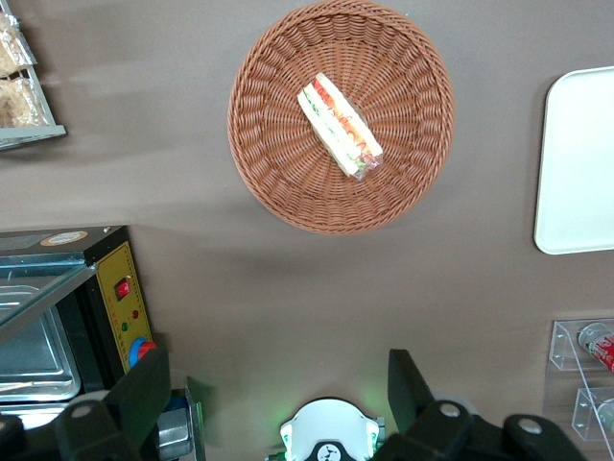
> Say which is nearer to the lens: point (230, 97) or point (423, 343). Use a full sentence.
Of point (230, 97) and point (423, 343), the shallower in depth is point (230, 97).
> How far away from the viewer does point (342, 115) sit? Use a full sentence.
Point (342, 115) sits 44.6 cm from the camera.
> 130 cm: is point (505, 320) farther than that from the camera? (Y/N)
N
> camera to point (116, 349) distance pls
Use a full sentence.
The depth of point (116, 349) is 54.1 cm.
